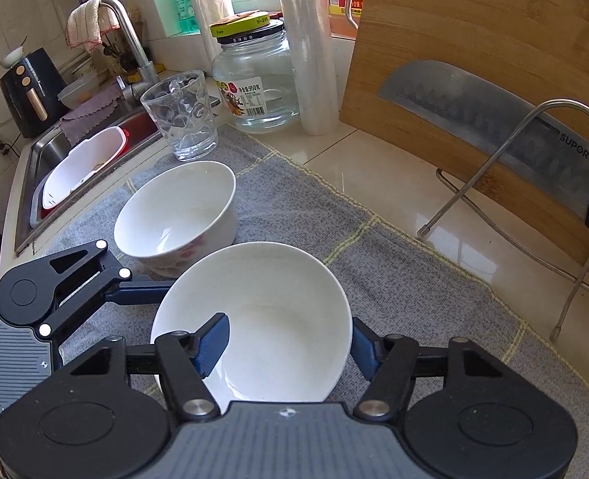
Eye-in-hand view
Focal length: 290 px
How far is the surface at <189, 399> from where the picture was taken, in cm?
5.6
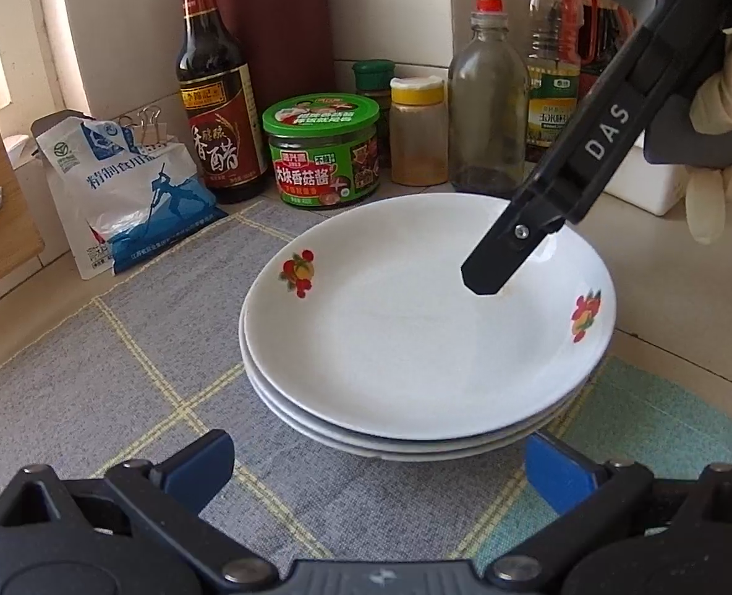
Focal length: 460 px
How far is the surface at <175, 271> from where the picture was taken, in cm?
34.4
